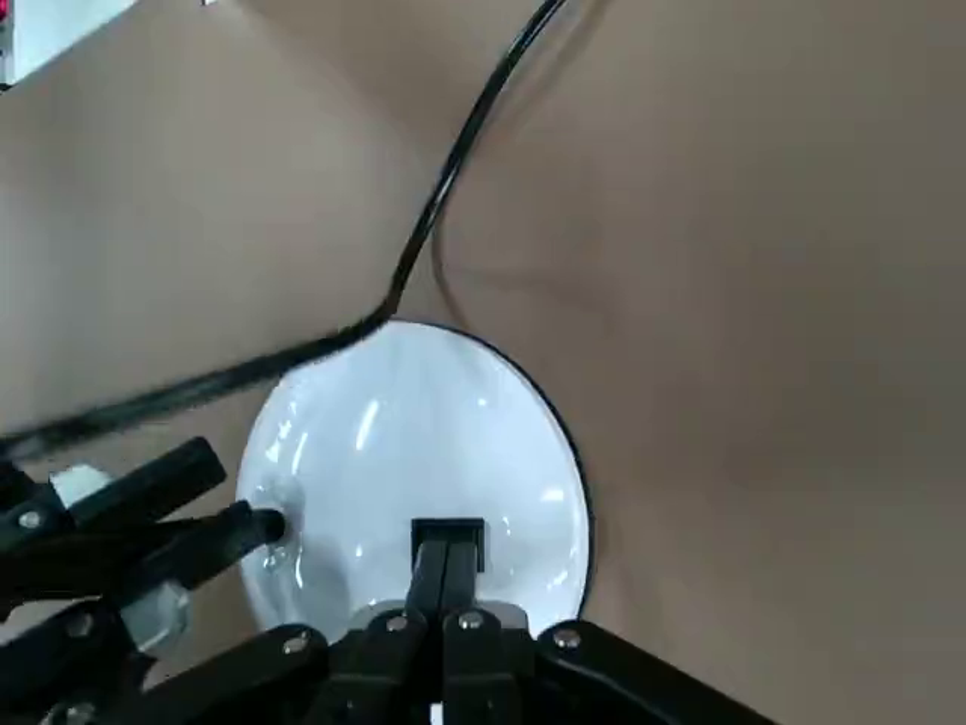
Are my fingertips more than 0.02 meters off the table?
Yes.

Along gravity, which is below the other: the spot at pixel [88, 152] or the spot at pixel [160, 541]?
The spot at pixel [88, 152].

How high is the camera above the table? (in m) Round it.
0.18 meters.

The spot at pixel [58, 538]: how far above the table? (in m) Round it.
0.09 meters.

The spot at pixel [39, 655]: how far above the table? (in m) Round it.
0.09 meters.

